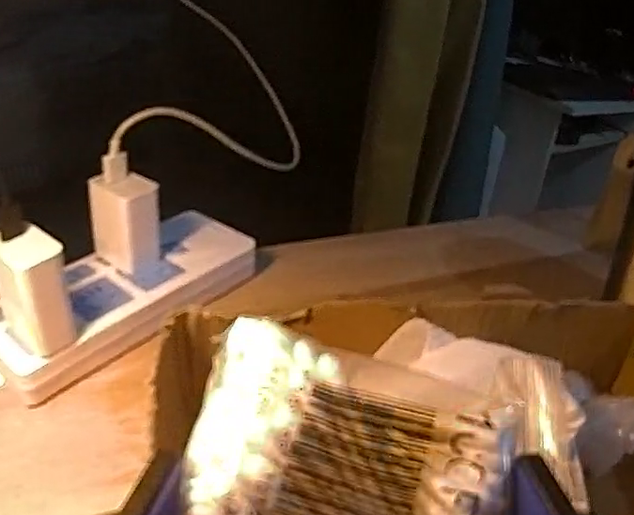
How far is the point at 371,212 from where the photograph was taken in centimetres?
97.0

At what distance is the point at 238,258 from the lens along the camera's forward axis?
384mm

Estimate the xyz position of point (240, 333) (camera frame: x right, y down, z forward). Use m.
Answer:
(-0.018, 0.017, 0.131)

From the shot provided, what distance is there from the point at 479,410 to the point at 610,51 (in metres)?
1.754

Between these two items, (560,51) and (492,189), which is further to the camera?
(560,51)

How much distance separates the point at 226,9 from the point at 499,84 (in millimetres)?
555

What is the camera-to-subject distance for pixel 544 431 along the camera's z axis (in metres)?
0.122

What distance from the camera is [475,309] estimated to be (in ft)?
0.896

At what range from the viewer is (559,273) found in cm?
45.1

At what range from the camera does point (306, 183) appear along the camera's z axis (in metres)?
0.956

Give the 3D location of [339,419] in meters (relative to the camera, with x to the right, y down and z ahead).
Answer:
(0.004, 0.032, 0.110)

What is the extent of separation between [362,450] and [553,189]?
123.5 cm

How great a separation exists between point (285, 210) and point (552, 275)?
54.8 centimetres

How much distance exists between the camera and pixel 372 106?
88.2 cm

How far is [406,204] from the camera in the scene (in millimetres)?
980

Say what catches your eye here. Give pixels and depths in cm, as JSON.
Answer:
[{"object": "open cardboard box", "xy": [442, 309], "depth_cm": 27.0}, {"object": "power strip", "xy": [124, 313], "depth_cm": 31.5}]

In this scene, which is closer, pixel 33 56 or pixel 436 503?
pixel 436 503

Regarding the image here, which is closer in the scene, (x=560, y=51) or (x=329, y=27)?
(x=329, y=27)
